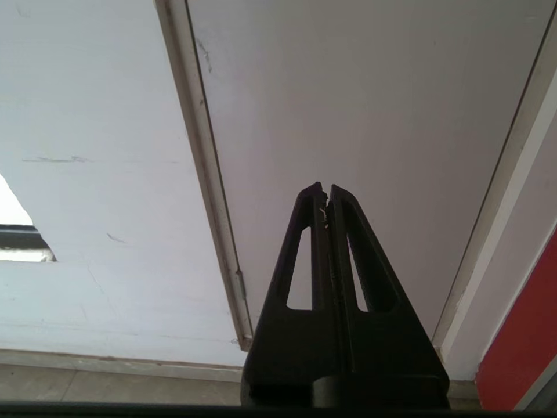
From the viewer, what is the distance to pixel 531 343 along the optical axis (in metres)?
0.720

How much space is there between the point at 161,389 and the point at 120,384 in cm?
13.3

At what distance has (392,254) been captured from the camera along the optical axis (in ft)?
2.625

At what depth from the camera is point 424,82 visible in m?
0.566

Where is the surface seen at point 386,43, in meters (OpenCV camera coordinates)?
(0.156, -0.238, 0.538)

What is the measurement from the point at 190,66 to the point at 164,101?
0.067 metres

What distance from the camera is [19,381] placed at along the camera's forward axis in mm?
1211

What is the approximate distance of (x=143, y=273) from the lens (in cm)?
88.6

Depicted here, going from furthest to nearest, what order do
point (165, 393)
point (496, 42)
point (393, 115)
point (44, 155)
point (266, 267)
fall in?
point (165, 393)
point (266, 267)
point (44, 155)
point (393, 115)
point (496, 42)

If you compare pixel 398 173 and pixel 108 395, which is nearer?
pixel 398 173

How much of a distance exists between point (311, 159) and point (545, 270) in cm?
48.0

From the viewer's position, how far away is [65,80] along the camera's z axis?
0.596 metres

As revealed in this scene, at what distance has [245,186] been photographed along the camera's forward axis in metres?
0.733

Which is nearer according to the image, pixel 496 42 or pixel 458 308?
pixel 496 42

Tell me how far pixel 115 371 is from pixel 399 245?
0.979 meters

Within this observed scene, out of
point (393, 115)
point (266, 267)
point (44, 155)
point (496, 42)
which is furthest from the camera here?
point (266, 267)

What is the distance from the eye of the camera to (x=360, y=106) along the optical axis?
0.602 metres

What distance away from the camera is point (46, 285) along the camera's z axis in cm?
96.6

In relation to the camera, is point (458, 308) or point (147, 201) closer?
point (147, 201)

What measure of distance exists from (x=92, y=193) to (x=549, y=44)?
0.798 metres

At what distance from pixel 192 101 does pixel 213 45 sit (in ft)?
0.330

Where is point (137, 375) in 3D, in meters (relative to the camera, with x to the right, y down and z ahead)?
(-0.443, 0.527, 1.200)

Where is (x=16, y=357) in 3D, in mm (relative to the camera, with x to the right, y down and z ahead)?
(-841, 477, 1231)
